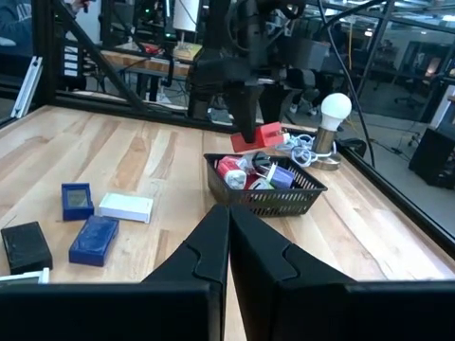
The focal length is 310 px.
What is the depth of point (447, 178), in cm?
298.3
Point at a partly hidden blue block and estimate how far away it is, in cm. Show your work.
Position in the image: (98, 232)
Edge pixels: (78, 234), (108, 247)
Apparent size = √((108 − 78)² + (247 − 234)²) = 33 px
Real size ≈ 3.5 cm
Depth = focal length × real size / apparent size = 310 × 3.5 / 33 = 32.9 cm
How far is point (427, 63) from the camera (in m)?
3.975
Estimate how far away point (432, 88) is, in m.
4.030
